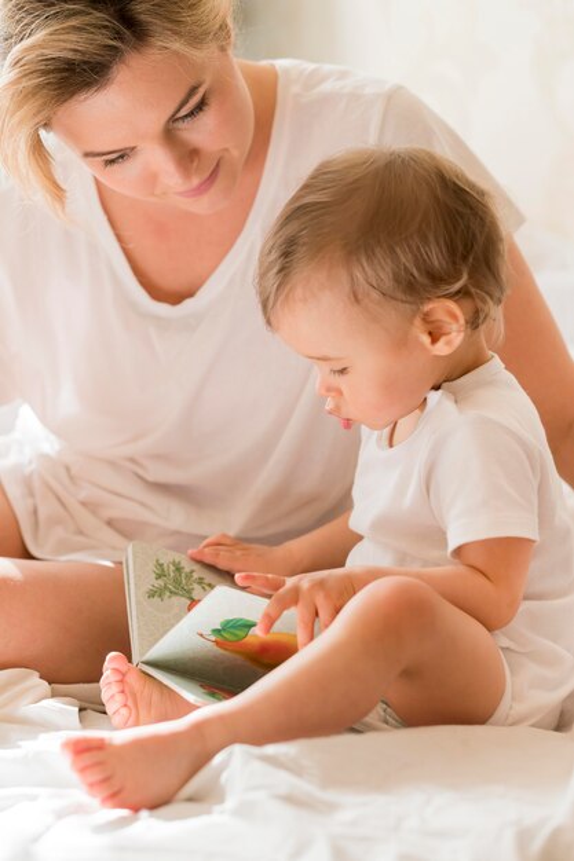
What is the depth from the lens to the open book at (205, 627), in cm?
126.5
